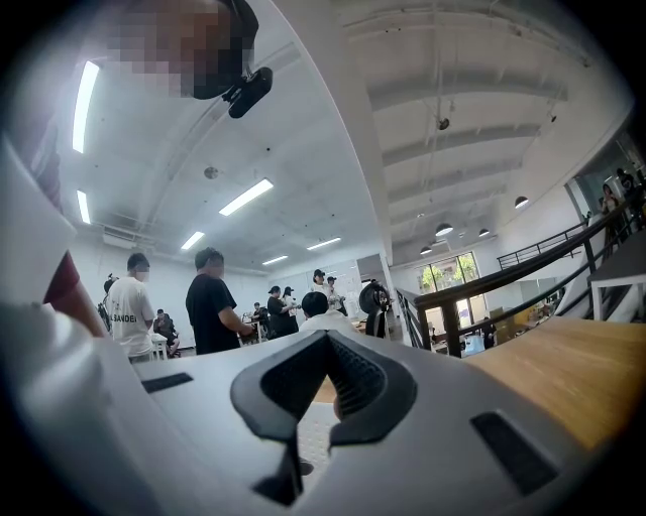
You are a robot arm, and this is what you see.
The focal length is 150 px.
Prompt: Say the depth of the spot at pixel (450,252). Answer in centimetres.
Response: 553 centimetres

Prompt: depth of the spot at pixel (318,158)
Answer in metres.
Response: 2.63 metres

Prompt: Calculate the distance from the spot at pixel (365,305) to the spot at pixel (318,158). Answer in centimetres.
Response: 284 centimetres

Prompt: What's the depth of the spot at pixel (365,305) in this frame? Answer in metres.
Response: 0.81 metres

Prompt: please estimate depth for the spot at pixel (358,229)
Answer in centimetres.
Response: 571 centimetres

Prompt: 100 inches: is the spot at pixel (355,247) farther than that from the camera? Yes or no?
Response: yes

